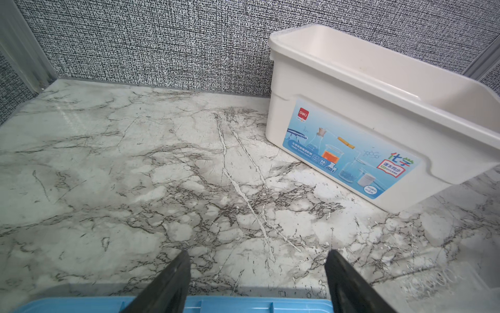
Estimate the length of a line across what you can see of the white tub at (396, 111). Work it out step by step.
True span ≈ 26.6 cm
Edges: (352, 191), (401, 54)
Span in pixels = √((401 − 352)² + (191 − 54)²) = 145 px
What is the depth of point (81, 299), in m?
0.160
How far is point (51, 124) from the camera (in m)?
0.296
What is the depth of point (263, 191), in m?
0.288
